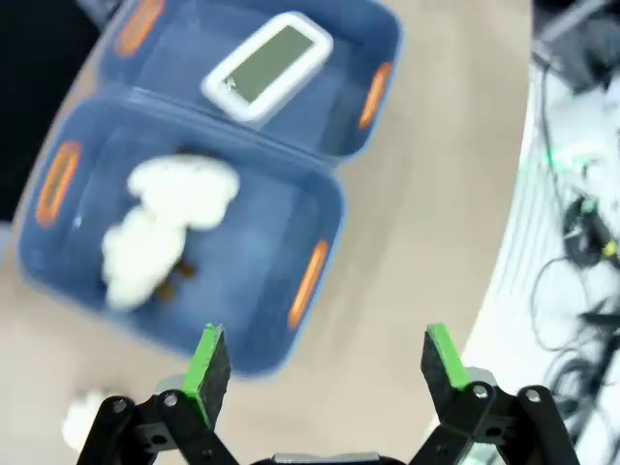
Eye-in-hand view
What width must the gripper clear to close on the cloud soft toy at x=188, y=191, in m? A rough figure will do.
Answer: 0.07 m
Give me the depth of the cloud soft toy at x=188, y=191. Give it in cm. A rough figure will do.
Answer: 31 cm
